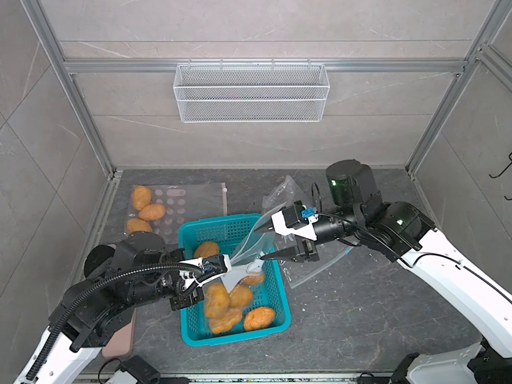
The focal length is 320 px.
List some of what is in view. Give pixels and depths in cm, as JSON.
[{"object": "wrinkled brown potato", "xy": [142, 195], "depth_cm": 108.5}, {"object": "wrinkled orange potato bottom", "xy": [260, 318], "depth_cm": 80.9}]
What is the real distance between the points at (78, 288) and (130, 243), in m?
0.091
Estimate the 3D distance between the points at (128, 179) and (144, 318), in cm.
54.9
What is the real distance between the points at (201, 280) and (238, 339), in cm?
34.3
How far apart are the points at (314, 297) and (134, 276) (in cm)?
59.7
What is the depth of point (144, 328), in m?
0.856
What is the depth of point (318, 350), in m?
0.818
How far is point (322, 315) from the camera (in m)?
0.878
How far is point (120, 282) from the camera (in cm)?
46.0
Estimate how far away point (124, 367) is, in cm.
65.3
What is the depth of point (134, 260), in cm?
44.7
